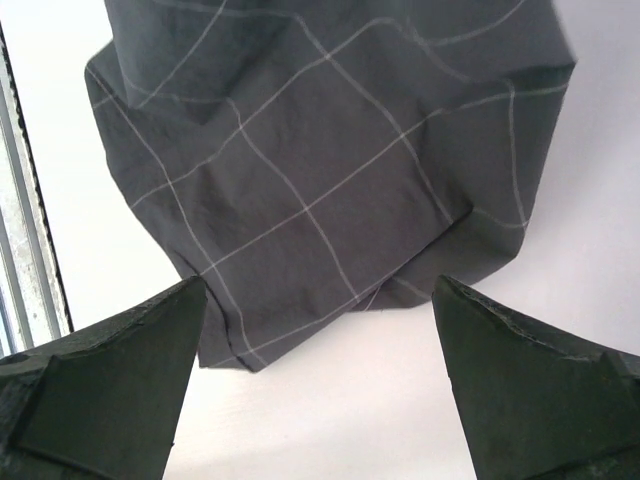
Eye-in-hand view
Next, the distance between pixel <27, 153> and the cloth at pixel <330, 161>. A rough figure will do.

Approximately 283 mm

Find the depth of the cloth at pixel <330, 161>. A rough figure will do.

Approximately 332 mm

Let me know the depth of pixel <429, 423>. A rough figure will do.

Approximately 360 mm

Pixel <20, 92> — depth? A rough figure will do.

Approximately 356 mm

Let me know the depth of pixel <237, 236>. A rough figure will do.

Approximately 337 mm

distance from camera to pixel <84, 41>? A rough figure will do.

Approximately 350 mm

